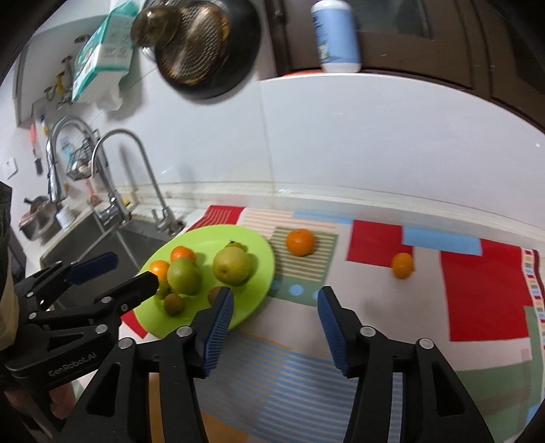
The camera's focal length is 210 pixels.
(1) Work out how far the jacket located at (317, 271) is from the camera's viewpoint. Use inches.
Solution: I don't see any jacket in this image.
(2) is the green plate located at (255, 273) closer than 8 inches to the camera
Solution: no
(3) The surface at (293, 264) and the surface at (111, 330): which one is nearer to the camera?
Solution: the surface at (111, 330)
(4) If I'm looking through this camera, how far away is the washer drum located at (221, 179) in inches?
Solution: I can't see the washer drum here.
